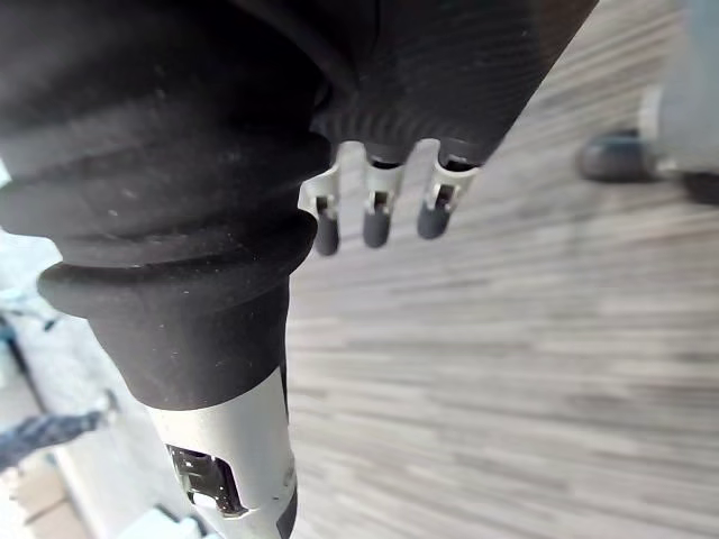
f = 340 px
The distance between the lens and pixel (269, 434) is 8.4 cm.
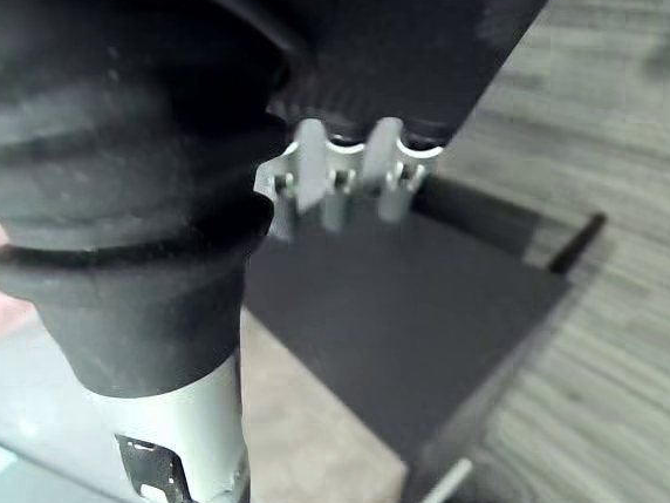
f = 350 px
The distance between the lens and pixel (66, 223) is 4.7 cm.
